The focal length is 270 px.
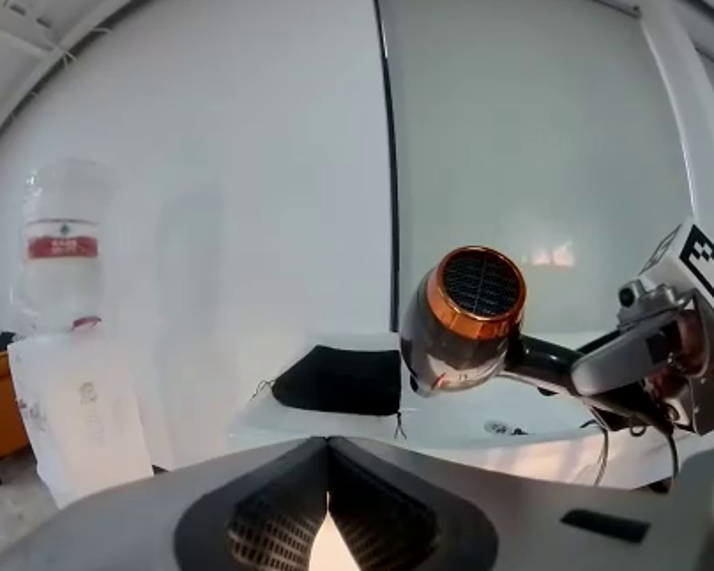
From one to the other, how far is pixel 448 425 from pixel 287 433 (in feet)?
1.457

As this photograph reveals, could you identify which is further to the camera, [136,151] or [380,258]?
[136,151]

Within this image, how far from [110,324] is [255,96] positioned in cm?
91.7

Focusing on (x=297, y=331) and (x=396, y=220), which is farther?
(x=396, y=220)

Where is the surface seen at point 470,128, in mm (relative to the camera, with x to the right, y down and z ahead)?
(437, -595, 920)

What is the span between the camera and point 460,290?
0.155 m

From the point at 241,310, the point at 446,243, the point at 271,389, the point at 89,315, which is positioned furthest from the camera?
the point at 446,243

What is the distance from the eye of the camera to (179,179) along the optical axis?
0.846 m

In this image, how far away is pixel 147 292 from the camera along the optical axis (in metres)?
0.850

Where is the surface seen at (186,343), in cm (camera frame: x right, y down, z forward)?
(-61.5, 20.7, 83.4)

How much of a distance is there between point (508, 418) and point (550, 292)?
54.2cm

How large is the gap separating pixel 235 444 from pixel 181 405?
794mm

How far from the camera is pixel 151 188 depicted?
2.812 ft

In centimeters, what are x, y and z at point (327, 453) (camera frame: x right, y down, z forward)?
(-1.0, 6.5, 9.1)

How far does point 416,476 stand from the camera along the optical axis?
6.6cm

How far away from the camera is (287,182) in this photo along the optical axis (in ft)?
2.648

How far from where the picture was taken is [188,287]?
83.3cm

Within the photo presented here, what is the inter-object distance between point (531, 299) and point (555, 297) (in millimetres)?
107

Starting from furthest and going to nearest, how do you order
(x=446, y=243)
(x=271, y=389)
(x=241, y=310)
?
(x=446, y=243) > (x=241, y=310) > (x=271, y=389)

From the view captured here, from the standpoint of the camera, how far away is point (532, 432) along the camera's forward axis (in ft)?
1.694

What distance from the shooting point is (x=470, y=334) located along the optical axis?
0.151 meters

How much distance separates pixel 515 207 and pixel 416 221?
0.374 metres
